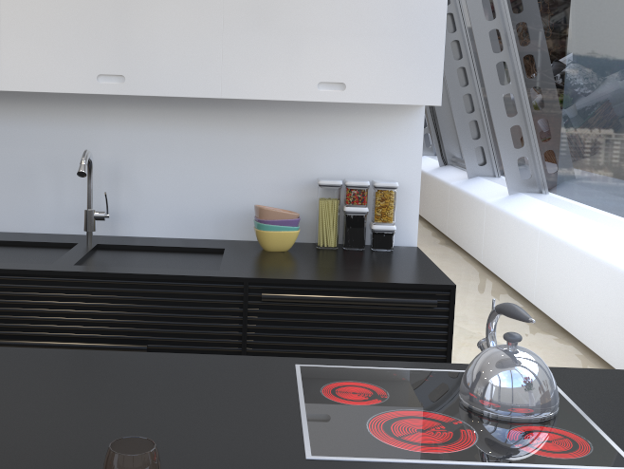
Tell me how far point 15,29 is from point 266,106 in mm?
1156

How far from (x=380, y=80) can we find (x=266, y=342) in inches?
47.3

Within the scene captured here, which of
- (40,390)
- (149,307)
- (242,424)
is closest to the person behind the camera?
(242,424)

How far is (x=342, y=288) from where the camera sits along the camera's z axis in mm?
3209

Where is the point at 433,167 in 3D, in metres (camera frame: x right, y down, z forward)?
(1.57, -0.87, 11.00)

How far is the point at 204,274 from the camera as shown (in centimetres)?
318

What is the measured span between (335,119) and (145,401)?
89.6 inches

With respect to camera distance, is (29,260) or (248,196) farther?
(248,196)

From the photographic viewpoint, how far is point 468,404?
1.95 meters

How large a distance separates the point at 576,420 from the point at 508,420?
0.15 metres

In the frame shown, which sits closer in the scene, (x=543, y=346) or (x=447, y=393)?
(x=447, y=393)

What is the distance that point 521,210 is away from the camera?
7.11 metres

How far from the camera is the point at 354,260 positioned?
3.60 metres

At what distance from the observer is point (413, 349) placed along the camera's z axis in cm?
326

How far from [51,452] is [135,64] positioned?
2219 mm

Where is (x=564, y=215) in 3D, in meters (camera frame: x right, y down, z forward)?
(1.91, -0.15, 6.53)

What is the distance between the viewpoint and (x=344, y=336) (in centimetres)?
324

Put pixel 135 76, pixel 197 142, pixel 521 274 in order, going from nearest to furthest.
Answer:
pixel 135 76, pixel 197 142, pixel 521 274

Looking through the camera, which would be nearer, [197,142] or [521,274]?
[197,142]

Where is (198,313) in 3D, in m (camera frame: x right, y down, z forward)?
(-0.43, 0.30, 3.20)

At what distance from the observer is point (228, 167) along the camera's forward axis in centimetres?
391

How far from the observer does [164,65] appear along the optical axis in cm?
348

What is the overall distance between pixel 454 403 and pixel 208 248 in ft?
6.43
